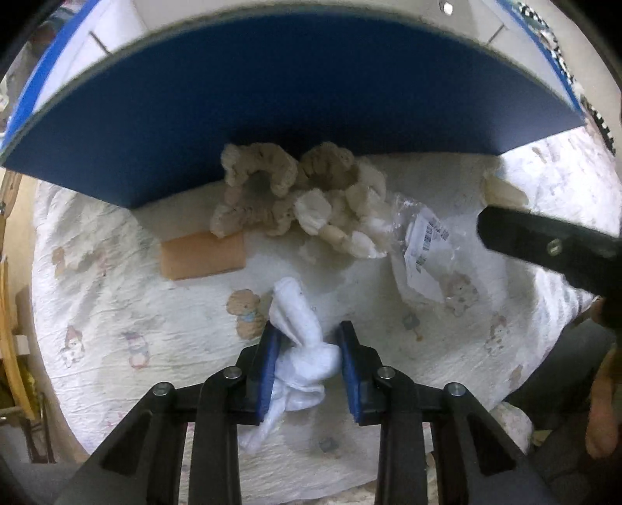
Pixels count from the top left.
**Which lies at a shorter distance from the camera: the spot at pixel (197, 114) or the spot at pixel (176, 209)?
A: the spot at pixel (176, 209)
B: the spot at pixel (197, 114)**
B

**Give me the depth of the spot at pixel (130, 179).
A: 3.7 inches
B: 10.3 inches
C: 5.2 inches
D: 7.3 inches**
A

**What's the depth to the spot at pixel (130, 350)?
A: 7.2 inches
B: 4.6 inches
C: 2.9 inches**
B

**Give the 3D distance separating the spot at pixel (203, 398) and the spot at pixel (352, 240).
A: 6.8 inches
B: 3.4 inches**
B

